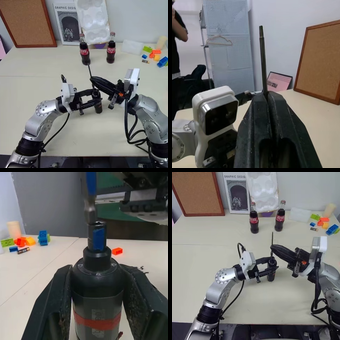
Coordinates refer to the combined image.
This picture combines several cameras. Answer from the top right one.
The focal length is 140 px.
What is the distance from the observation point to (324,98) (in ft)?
2.42

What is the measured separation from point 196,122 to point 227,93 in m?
0.06

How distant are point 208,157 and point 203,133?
32 mm

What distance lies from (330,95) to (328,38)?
313 mm

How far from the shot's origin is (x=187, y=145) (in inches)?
9.24

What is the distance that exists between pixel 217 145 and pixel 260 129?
135mm

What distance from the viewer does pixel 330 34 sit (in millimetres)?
759

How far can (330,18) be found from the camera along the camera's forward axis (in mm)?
783

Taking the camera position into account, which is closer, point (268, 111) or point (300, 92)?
point (268, 111)

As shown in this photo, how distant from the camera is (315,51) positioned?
838mm

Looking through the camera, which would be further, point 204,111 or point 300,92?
point 300,92

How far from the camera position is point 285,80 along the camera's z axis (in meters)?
1.22

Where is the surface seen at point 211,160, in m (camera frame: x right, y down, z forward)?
(-0.053, 0.093, 0.164)

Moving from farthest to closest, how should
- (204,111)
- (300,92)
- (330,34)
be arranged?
(300,92) > (330,34) > (204,111)

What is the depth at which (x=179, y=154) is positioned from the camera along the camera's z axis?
0.23 metres

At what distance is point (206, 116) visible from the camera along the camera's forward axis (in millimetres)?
153

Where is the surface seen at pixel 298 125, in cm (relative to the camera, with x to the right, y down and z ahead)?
(2.0, 2.0, 6.6)

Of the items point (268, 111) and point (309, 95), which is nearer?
point (268, 111)

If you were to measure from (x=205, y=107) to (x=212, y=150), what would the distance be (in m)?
0.06

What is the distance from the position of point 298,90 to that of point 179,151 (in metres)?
0.80

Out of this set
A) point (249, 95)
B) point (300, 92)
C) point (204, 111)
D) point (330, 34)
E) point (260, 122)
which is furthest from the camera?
point (300, 92)

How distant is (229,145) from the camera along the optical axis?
0.17 metres

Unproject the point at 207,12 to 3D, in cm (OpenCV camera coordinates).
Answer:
(-55.3, -82.1, 156.2)
